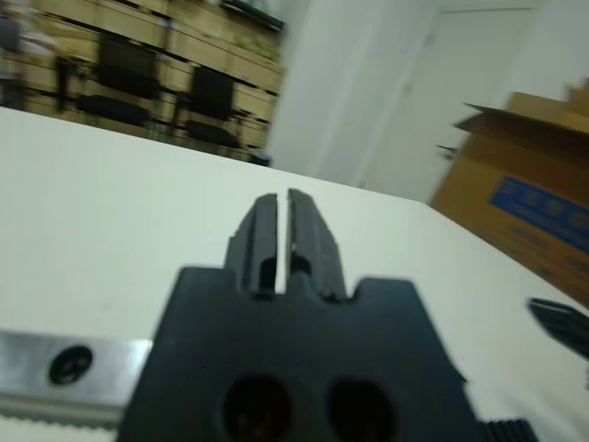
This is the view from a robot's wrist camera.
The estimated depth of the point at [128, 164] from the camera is 0.44 m.
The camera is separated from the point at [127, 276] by 0.24 m.
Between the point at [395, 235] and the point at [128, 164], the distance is 0.53 m.
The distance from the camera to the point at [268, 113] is 2.95 m.
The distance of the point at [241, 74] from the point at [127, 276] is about 2.90 m.
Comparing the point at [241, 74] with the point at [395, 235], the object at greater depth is the point at [241, 74].
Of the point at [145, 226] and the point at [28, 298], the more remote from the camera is the point at [145, 226].
